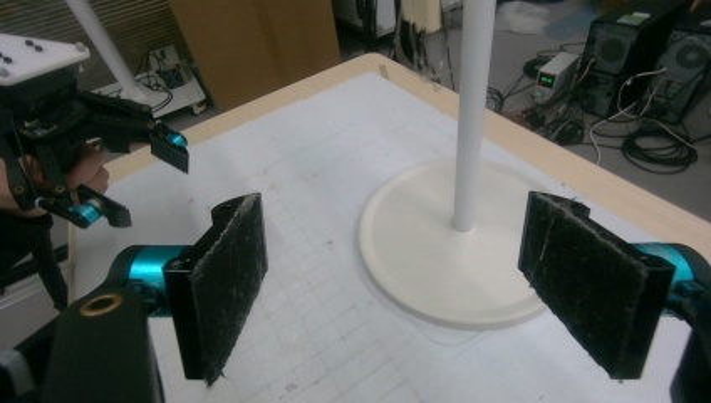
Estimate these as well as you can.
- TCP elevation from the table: 21.2 centimeters
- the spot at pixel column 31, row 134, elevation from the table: 17.8 centimeters
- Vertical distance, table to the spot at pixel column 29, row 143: 17.3 centimeters
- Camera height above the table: 29.6 centimeters
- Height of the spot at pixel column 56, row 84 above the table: 19.9 centimeters
